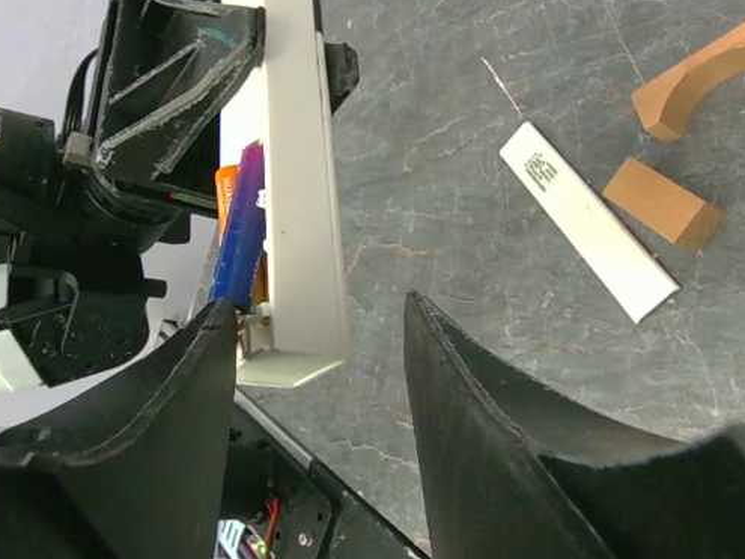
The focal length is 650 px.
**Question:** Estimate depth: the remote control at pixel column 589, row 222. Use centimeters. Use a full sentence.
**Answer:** The camera is separated from the remote control at pixel column 589, row 222 by 37.5 centimetres.

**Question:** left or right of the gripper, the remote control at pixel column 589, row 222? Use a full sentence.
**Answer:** To center on the remote control at pixel column 589, row 222, the arm must translate right.

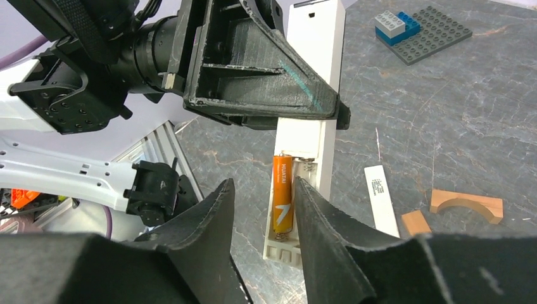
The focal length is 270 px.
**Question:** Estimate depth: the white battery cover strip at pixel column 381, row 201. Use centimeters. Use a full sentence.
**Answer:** The camera is separated from the white battery cover strip at pixel column 381, row 201 by 40.8 centimetres.

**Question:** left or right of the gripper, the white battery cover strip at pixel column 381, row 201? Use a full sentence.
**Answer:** To center on the white battery cover strip at pixel column 381, row 201, the arm must translate right.

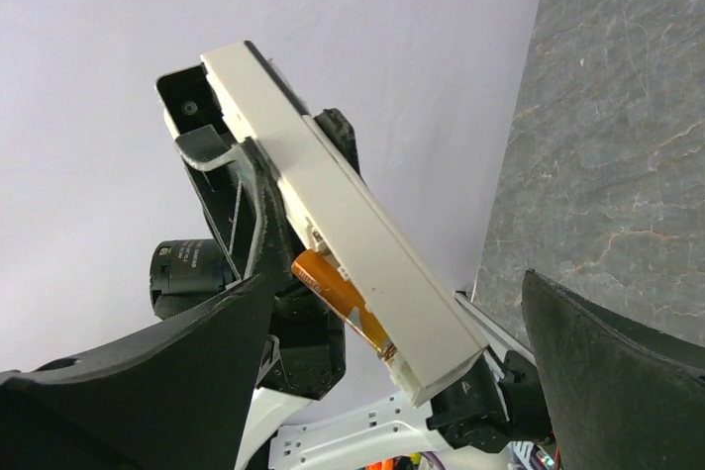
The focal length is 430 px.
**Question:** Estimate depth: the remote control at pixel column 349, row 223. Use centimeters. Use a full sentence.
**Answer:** The camera is separated from the remote control at pixel column 349, row 223 by 12.9 centimetres.

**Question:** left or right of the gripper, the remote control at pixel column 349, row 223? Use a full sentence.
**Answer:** To center on the remote control at pixel column 349, row 223, the arm must translate left.

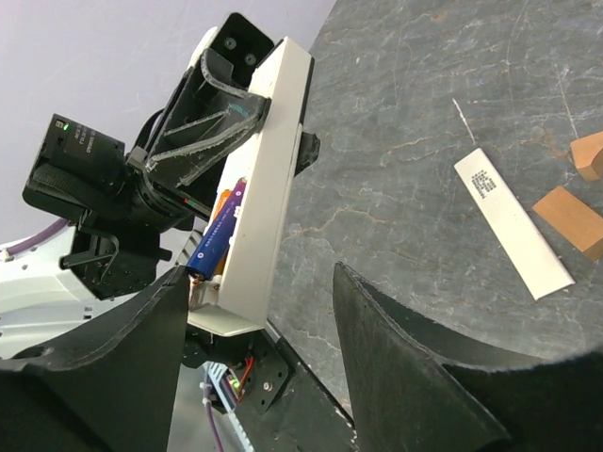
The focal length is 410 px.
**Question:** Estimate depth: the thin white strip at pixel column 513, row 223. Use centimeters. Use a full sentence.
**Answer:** The camera is separated from the thin white strip at pixel column 513, row 223 by 33.8 centimetres.

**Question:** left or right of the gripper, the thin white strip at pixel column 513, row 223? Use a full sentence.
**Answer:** To center on the thin white strip at pixel column 513, row 223, the arm must translate right.

